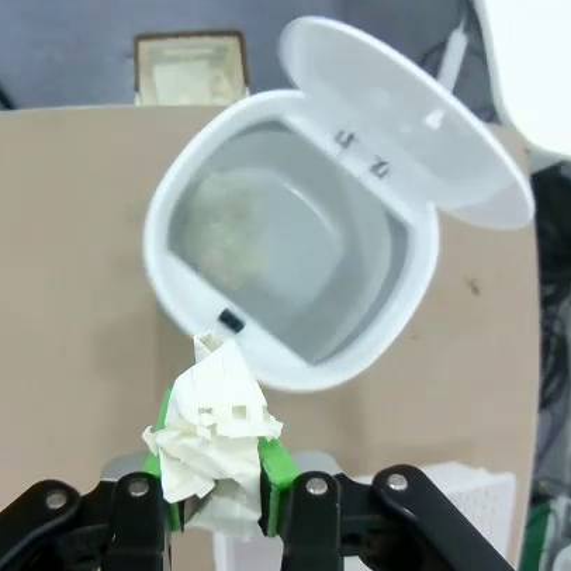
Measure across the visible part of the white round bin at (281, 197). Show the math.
Real size ≈ 13.2 cm
Opposite edges: (210, 122), (419, 299)
Size in the image = √((419 − 210)² + (299 − 122)²) = 274 px
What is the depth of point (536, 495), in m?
1.20
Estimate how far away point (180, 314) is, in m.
0.23
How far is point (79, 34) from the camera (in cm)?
126.5
